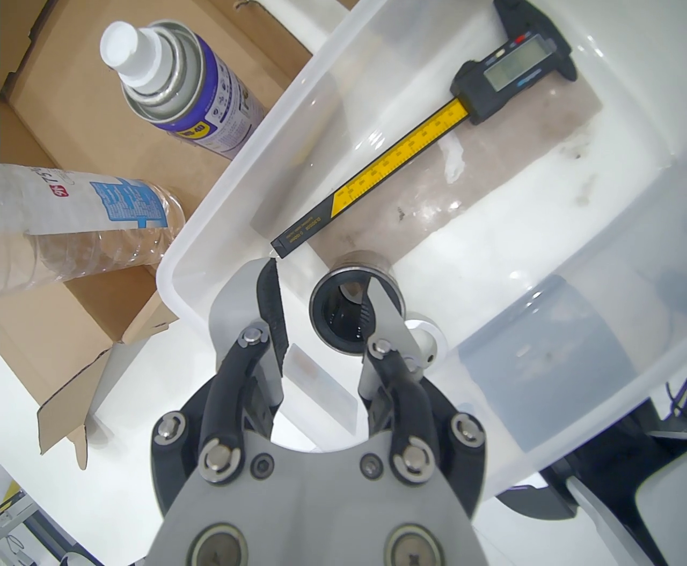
Distance between the point at 509,20 and the point at 455,44 please
Measure in centimetres. Number only. 4
Distance between the point at 249,9 and the point at 229,449 please
Measure in centimetres. Number only. 20
Distance between the point at 497,170 and the point at 133,103 please
Measure in centimetres. Number only. 21
